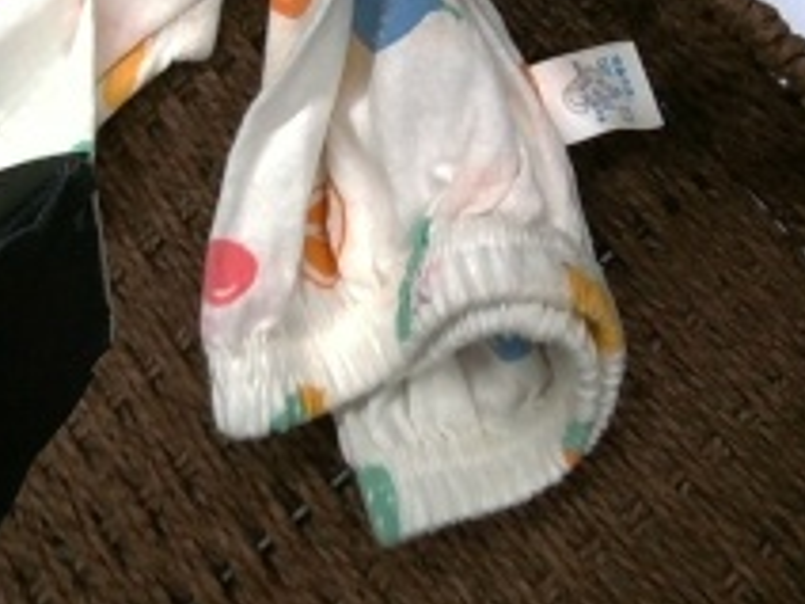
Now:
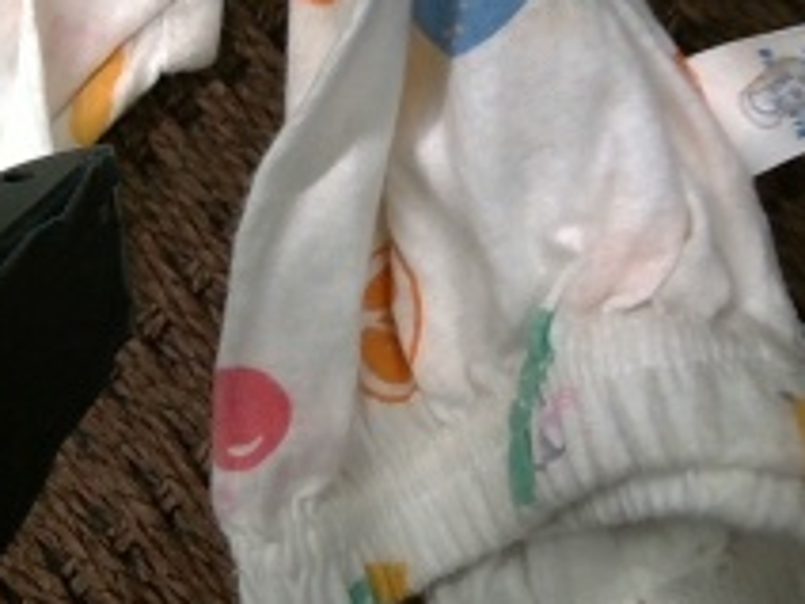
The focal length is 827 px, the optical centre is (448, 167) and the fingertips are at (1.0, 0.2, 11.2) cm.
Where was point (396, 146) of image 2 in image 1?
[336, 110]
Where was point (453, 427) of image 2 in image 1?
[363, 302]
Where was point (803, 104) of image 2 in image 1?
[600, 99]
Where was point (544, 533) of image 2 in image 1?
[418, 367]
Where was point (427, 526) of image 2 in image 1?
[340, 367]
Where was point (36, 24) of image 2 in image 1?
[92, 17]
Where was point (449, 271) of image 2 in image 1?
[367, 198]
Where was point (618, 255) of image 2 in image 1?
[472, 181]
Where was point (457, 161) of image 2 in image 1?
[374, 119]
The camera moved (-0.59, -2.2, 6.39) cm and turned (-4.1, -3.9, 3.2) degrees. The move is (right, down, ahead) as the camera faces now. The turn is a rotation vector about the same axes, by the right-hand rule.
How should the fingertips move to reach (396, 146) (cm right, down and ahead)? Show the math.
Same point in image 1: (336, 110)
Lens distortion: small
Corrected for the turn = (336, 110) rotated by (4.1, 3.9, -3.2) degrees = (388, 56)
Disparity in y = 56 - 146 = -90 px
Pixels from centre = 56 - 167 = -111 px
Depth = (focal length * move down - pixels from centre * move ahead) / disparity = (827 * (-2.2) - (-111) * 6.39) / (-90) = (-1819.4 - (-709.29)) / (-90) = -1110.11 / (-90) = 12.3 cm
Right of the camera = (x - centre x) * depth / focal length = (396 - 448) * 12.3 / 827 = -0.8 cm
Down from the camera = (y - centre y) * depth / focal length = (146 - 167) * 12.3 / 827 = -0.3 cm
From the fingertips = (right, down, depth) - fingertips = (-0.8, -0.3, 12.3) - (1.0, 0.2, 11.2) = (-1.8, -0.5, 1.1) cm
If I closed now, would that point be between the fingertips? maybe
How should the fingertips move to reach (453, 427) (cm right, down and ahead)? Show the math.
Same point in image 1: (363, 302)
Lens distortion: small
Corrected for the turn = (363, 302) rotated by (4.1, 3.9, -3.2) degrees = (426, 244)
Disparity in y = 244 - 427 = -183 px
Pixels from centre = 244 - 167 = 77 px
Depth = (focal length * move down - pixels from centre * move ahead) / disparity = (827 * (-2.2) - 77 * 6.39) / (-183) = (-1819.4 - 492.03) / (-183) = -2311.43 / (-183) = 12.6 cm
Right of the camera = (x - centre x) * depth / focal length = (453 - 448) * 12.6 / 827 = 0.1 cm
Down from the camera = (y - centre y) * depth / focal length = (427 - 167) * 12.6 / 827 = 4.0 cm
From the fingertips = (right, down, depth) - fingertips = (0.1, 4.0, 12.6) - (1.0, 0.2, 11.2) = (-0.9, 3.8, 1.4) cm
If I closed now, would that point be between the fingertips? no
